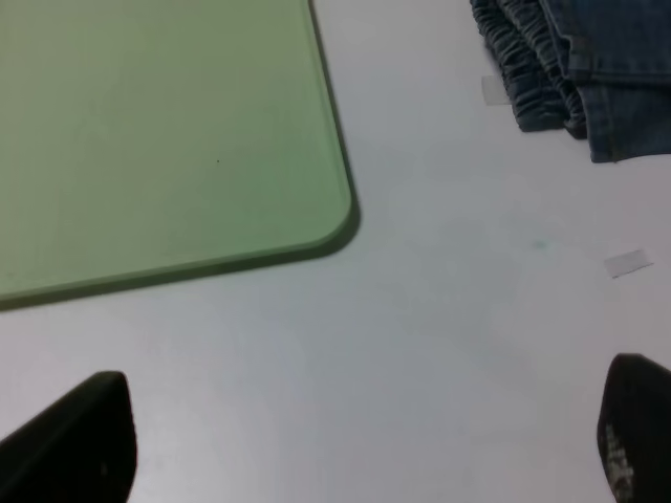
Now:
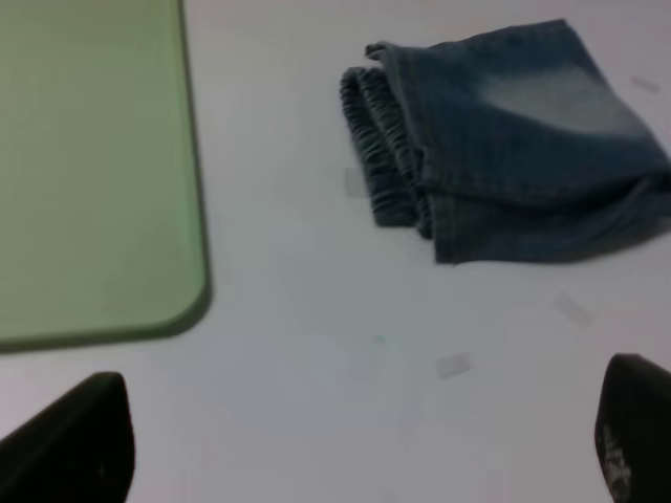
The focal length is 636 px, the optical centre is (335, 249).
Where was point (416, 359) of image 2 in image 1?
[580, 262]
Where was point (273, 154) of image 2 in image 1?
[404, 73]
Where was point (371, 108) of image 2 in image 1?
[504, 6]
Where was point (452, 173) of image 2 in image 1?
[604, 60]
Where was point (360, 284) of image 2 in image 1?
[509, 191]
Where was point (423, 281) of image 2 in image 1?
[579, 182]
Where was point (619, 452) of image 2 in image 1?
on the gripper
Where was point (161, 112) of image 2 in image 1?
[292, 47]
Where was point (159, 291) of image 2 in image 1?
[309, 215]
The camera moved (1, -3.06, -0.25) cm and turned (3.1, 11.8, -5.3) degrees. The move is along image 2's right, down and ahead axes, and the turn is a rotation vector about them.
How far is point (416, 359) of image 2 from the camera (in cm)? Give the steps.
In image 1: (580, 262)
Lens distortion: small
Corrected for the turn = (580, 262) rotated by (-3.1, -11.8, 5.3) degrees = (436, 311)
Parallax in y = 311 - 359 = -48 px
Pixels from centre = 311 - 249 = 62 px
Depth = (focal length * move down - pixels from centre * move ahead) / parallax = (636 * (-3.06) - 62 * (-0.25)) / (-48) = (-1946.16 - (-15.5)) / (-48) = -1930.66 / (-48) = 40.2 cm
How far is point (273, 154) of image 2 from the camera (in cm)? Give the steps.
In image 1: (404, 73)
Lens distortion: small
Corrected for the turn = (404, 73) rotated by (-3.1, -11.8, 5.3) degrees = (287, 111)
Parallax in y = 111 - 154 = -43 px
Pixels from centre = 111 - 249 = -138 px
Depth = (focal length * move down - pixels from centre * move ahead) / parallax = (636 * (-3.06) - (-138) * (-0.25)) / (-43) = (-1946.16 - 34.5) / (-43) = -1980.66 / (-43) = 46.1 cm
